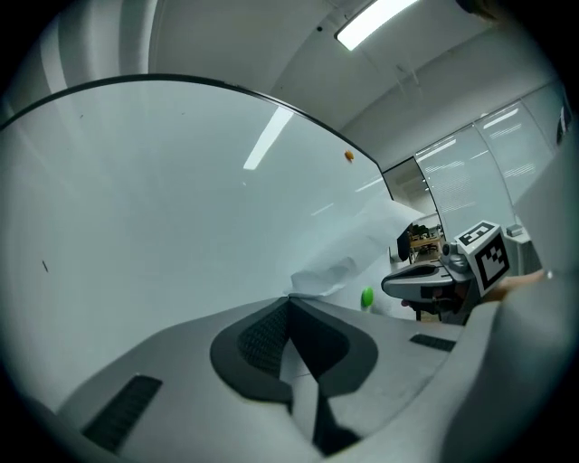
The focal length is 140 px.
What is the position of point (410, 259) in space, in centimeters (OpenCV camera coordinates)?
(47.8, 11.1, 43.3)

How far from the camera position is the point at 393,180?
213.7 centimetres

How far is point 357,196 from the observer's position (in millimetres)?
264

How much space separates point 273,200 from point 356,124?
3.048 meters

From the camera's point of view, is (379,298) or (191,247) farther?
(379,298)

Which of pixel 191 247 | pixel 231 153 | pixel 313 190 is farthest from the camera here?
pixel 313 190

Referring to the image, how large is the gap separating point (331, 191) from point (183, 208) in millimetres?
197

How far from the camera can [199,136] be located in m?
0.107

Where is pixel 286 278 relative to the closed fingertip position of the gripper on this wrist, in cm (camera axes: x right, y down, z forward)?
(-1.1, -0.8, 1.4)

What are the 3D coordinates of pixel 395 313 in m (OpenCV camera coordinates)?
(0.266, 0.207, 0.261)

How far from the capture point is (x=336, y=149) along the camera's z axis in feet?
0.914

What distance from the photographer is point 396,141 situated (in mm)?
1647

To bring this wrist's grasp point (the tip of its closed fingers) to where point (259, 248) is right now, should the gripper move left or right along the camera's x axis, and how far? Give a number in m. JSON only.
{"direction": "left", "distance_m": 0.035}

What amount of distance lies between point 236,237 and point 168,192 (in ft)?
0.217

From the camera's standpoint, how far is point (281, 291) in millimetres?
120

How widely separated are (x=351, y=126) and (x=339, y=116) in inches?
14.59

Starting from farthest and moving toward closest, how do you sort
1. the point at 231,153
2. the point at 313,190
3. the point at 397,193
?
the point at 397,193 → the point at 313,190 → the point at 231,153

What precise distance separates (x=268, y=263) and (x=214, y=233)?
0.168 feet

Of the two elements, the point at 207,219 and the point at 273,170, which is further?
the point at 273,170

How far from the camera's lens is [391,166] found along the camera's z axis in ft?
6.079

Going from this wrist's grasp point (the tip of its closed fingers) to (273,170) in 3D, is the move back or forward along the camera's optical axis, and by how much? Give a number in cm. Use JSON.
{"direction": "forward", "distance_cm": 4.0}

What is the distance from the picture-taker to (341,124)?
2120 millimetres

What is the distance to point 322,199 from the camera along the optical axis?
0.188 meters

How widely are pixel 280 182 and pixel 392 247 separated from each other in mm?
319

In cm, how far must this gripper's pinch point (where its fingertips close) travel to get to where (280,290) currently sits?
1.9

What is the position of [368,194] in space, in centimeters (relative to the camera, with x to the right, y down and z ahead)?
(19.8, -9.2, 31.0)
